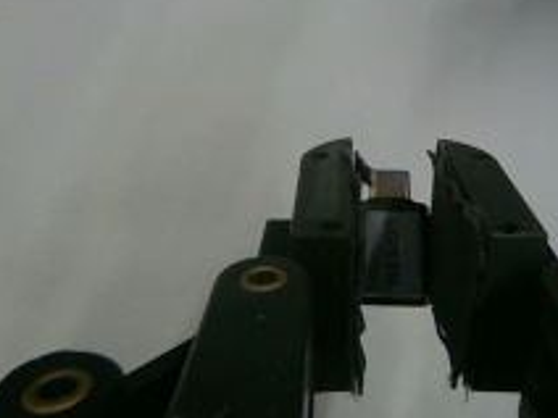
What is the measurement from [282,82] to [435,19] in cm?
6.3

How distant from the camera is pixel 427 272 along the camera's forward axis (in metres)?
0.089

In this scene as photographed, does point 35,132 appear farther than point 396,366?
Yes

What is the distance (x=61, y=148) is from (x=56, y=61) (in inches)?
1.38

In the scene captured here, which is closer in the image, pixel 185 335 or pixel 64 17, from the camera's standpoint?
pixel 185 335

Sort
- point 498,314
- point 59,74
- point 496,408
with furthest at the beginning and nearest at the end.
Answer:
point 59,74 > point 496,408 > point 498,314

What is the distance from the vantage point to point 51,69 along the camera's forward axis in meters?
0.195

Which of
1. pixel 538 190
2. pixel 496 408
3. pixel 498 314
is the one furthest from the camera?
pixel 538 190

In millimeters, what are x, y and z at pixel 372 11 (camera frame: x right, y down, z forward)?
(34, -72, 203)

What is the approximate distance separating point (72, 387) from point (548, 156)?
6.29 inches

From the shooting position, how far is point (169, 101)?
188 mm

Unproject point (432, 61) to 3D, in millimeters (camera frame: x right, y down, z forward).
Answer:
(54, -51, 192)

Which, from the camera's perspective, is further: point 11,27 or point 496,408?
point 11,27

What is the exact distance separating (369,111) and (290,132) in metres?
0.027

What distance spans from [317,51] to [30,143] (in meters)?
0.096

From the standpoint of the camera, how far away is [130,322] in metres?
0.157

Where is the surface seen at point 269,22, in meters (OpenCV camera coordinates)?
(-0.003, -0.067, 0.202)

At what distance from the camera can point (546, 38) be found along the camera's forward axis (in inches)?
7.72

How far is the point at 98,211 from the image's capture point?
0.172 m

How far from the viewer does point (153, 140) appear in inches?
7.16

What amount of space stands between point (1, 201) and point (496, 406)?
5.85 inches

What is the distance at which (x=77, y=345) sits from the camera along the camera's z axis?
0.155 meters

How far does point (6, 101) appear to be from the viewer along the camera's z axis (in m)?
0.190
